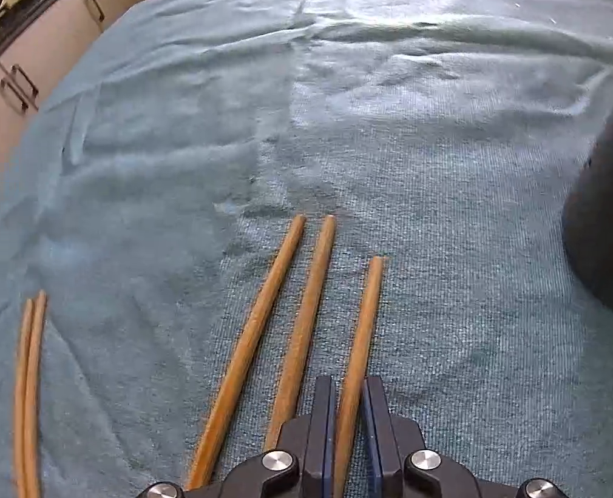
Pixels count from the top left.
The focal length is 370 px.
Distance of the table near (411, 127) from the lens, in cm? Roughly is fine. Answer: 17 centimetres
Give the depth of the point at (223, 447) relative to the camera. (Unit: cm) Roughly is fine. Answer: 12 centimetres
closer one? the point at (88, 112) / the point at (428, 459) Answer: the point at (428, 459)
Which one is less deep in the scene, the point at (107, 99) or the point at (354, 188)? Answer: the point at (354, 188)
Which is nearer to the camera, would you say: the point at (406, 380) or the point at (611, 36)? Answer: the point at (406, 380)
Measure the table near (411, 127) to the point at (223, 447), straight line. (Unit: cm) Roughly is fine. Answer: 17 centimetres
